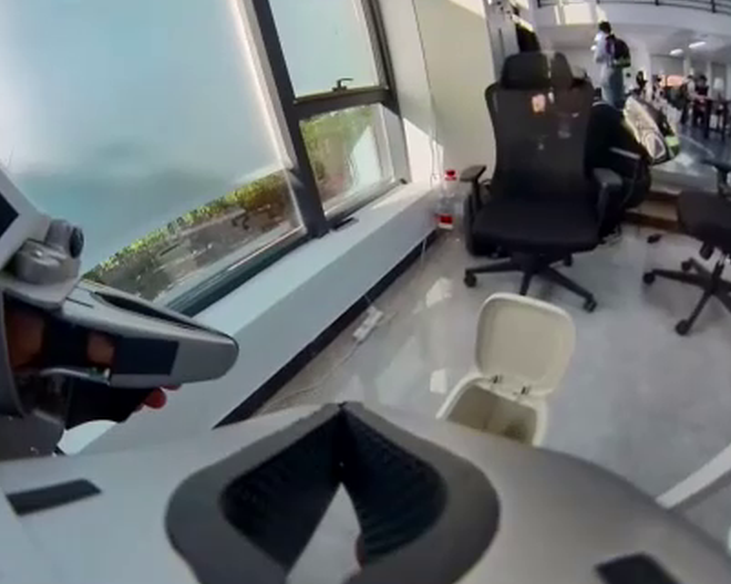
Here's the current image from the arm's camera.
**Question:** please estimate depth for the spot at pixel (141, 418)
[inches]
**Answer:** 27.2 in.

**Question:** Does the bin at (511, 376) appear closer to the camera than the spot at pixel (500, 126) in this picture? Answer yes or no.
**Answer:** Yes.

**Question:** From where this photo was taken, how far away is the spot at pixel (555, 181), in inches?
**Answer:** 42.8 in.

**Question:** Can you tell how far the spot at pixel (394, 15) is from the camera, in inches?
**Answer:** 46.8 in.

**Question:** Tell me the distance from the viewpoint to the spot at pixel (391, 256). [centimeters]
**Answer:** 150.6 cm.

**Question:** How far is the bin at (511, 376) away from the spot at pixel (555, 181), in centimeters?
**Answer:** 103.8 cm.

